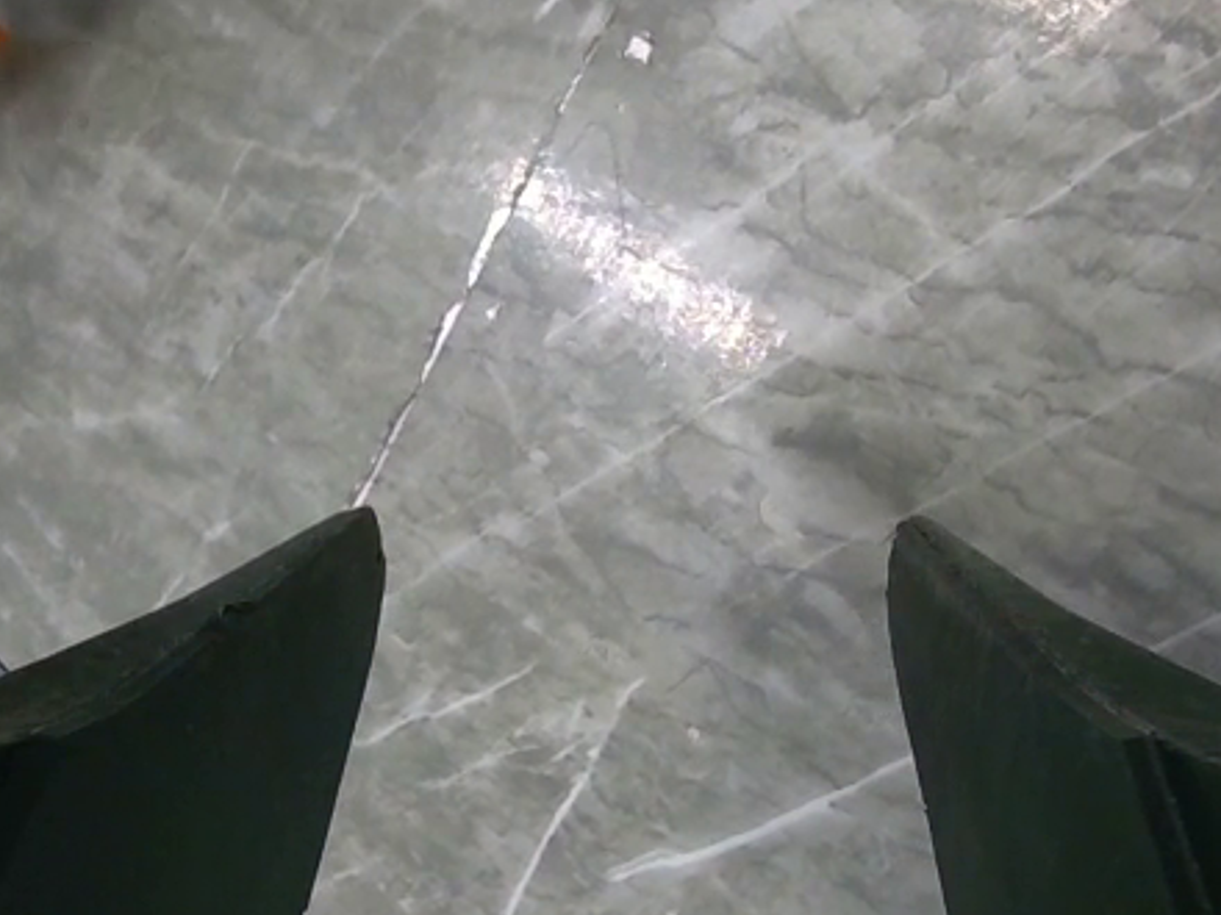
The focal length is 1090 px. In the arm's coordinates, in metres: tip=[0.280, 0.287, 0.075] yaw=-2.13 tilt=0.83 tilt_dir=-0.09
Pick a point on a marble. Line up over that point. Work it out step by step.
Marble: at (647, 170)
Spot straight below the gripper: (786, 458)
Gap right in the image ≈ -0.028 m
Gap up in the image ≈ 0.053 m
Image right, in the arm's axes = (cos(yaw), sin(yaw)) = (cos(-2.13), sin(-2.13)) = (-0.531, -0.848)
Image up, in the arm's axes = (-sin(yaw), cos(yaw)) = (0.848, -0.531)
Move = gap right × image right + gap up × image up = -0.028 × (-0.531, -0.848) + 0.053 × (0.848, -0.531) = (0.060, -0.004) m
Target = tip + move = (0.280, 0.287) + (0.060, -0.004) = (0.340, 0.283) m
Length of the move = √(0.060² + (-0.004)²) = 0.060 m
Lined up before the move (within 0.02 m)? 0.060 ≥ 0.02, so no
